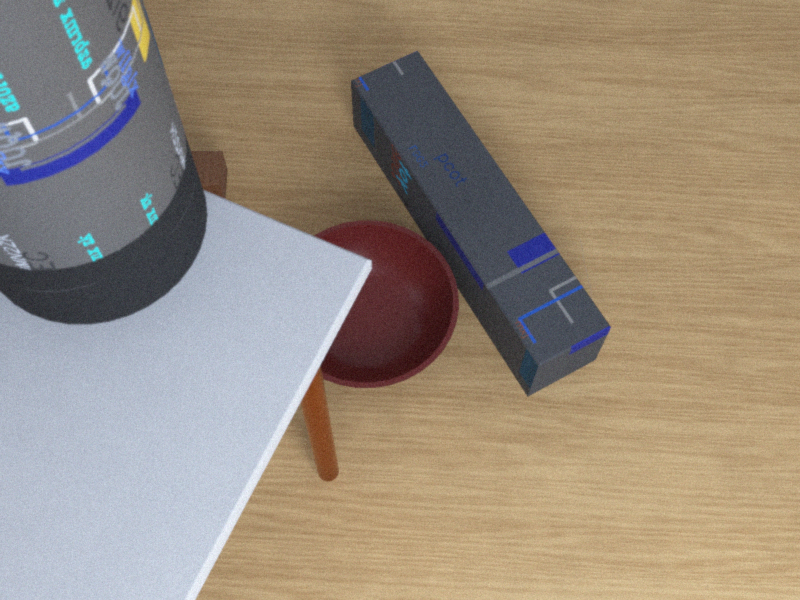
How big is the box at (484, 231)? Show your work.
Real size ≈ 19.9 cm
Edge pixels: (380, 68), (574, 370)
Apparent size = √((574 - 380)² + (370 - 68)²) = 359 px
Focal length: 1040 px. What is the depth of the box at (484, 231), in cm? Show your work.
Distance from the camera = focal length × real size / apparent size = 1040 × 19.9 / 359 = 57.6 cm
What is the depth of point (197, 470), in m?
0.32
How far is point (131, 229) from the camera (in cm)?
29.8
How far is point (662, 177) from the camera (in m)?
0.61
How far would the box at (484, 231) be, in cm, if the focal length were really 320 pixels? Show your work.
Distance from the camera = focal length × real size / apparent size = 320 × 19.9 / 359 = 17.7 cm
